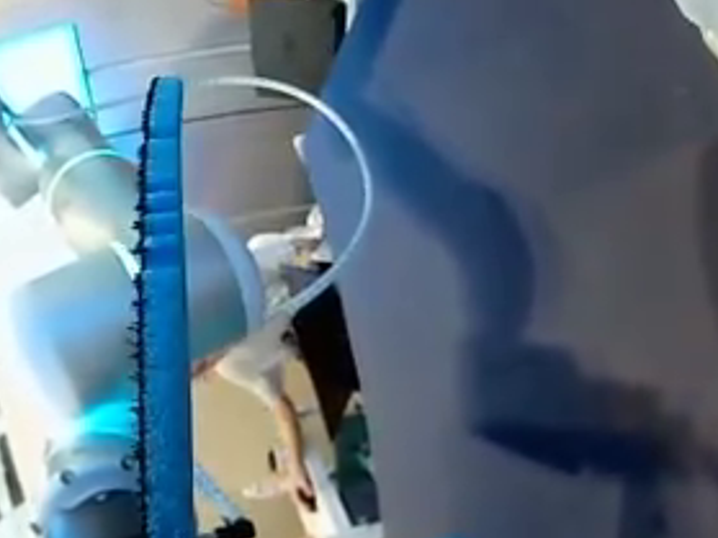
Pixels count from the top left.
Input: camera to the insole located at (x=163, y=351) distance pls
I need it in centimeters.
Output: Approximately 7.8 cm.
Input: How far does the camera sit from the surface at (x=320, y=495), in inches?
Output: Looks like 63.8 in.
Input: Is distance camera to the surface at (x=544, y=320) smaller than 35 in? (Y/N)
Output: Y
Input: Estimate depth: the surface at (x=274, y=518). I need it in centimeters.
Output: About 210.6 cm.
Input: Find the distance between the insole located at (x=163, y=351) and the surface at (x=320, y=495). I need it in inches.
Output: Around 66.7 in, point to point.
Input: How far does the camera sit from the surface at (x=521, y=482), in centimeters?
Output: Depth: 47.6 cm.
